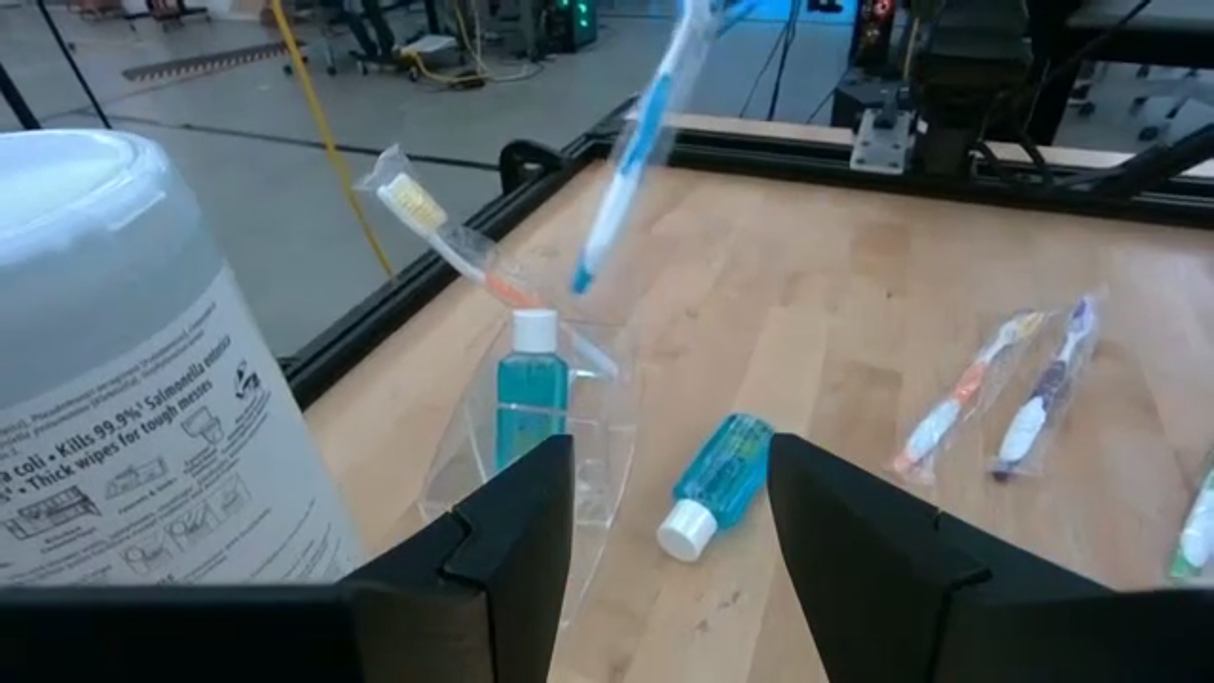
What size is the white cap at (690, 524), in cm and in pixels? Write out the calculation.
Physical span ≈ 2.8 cm
Opposite edges: (670, 555), (703, 506)
Span in pixels = √((703 − 670)² + (555 − 506)²) = 59 px
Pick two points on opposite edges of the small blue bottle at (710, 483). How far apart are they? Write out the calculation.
Physical span ≈ 3.3 cm
Opposite edges: (689, 468), (745, 508)
Span in pixels = √((745 − 689)² + (508 − 468)²) = 69 px
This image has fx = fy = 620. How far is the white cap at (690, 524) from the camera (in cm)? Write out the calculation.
Depth = focal length × physical span ÷ span in pixels = 620 × 2.8 ÷ 59 = 29.4 cm
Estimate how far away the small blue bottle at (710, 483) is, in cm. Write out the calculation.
Depth = focal length × physical span ÷ span in pixels = 620 × 3.3 ÷ 69 = 29.7 cm
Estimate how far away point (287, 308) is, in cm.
203.2
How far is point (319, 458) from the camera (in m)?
0.220
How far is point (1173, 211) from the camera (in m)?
0.521
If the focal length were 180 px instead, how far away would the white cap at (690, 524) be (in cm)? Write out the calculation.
Depth = focal length × physical span ÷ span in pixels = 180 × 2.8 ÷ 59 = 8.5 cm
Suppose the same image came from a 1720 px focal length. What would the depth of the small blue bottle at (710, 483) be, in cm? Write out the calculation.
Depth = focal length × physical span ÷ span in pixels = 1720 × 3.3 ÷ 69 = 82.3 cm
